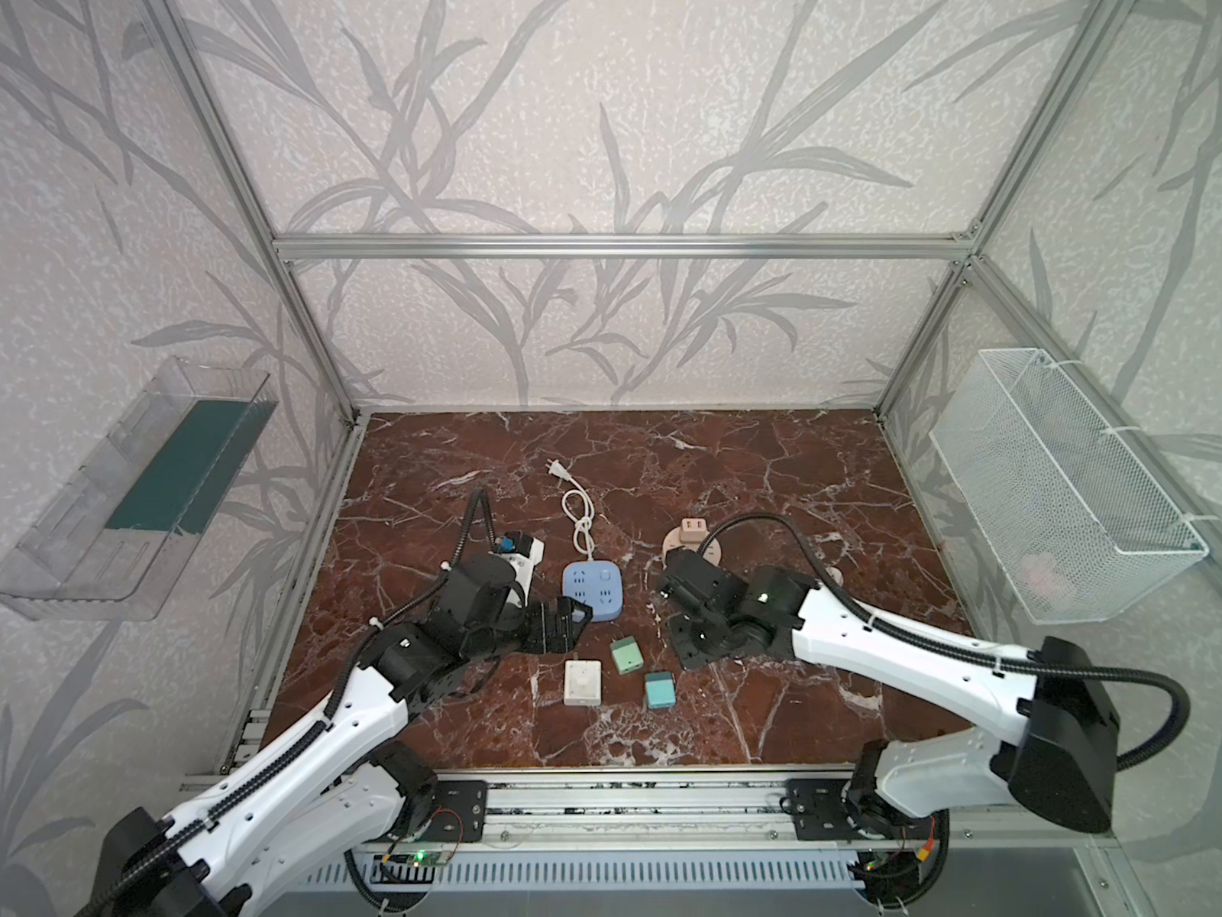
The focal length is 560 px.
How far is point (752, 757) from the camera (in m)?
0.800
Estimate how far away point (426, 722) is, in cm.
83.1
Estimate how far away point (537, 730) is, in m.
0.824
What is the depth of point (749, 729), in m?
0.824
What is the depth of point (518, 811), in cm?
76.4
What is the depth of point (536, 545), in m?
0.727
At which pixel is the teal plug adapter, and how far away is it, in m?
(661, 688), 0.839 m
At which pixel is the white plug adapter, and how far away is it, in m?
(583, 682), 0.839 m
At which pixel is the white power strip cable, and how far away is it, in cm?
(578, 505), 108.1 cm
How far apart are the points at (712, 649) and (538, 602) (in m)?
0.214
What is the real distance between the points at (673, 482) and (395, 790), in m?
0.701
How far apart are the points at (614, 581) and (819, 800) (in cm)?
41.6
